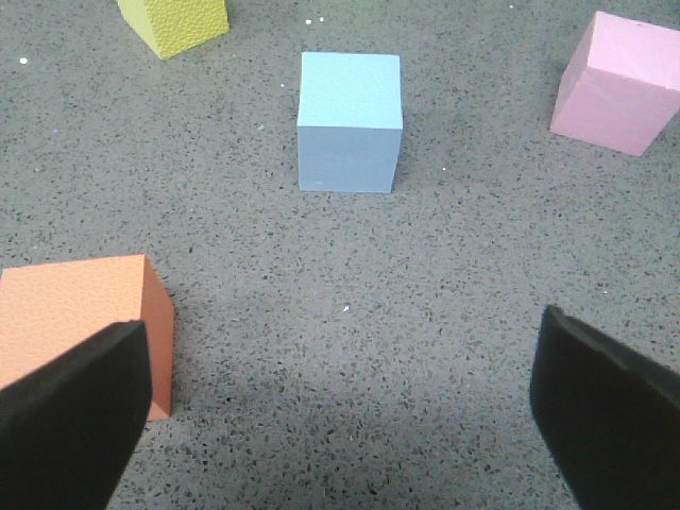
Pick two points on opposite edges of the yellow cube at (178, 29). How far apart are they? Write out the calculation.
Physical size ≈ 6.9 cm
Edge pixels: (134, 29), (227, 29)
Size in the image = 227 - 134 = 93 px
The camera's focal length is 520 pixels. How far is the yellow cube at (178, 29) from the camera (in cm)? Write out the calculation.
Depth = focal length × physical size / size in the image = 520 × 6.9 / 93 = 38.6 cm
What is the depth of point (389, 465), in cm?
25.2
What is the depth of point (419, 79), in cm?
39.5
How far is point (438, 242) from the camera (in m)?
0.32
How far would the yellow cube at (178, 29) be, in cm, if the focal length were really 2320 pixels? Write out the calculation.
Depth = focal length × physical size / size in the image = 2320 × 6.9 / 93 = 172.1 cm
